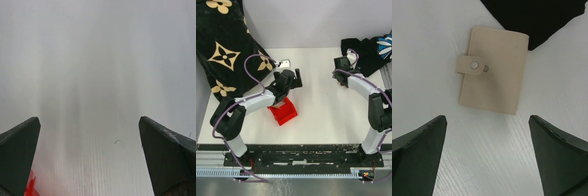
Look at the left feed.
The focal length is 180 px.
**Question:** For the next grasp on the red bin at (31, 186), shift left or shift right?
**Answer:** left

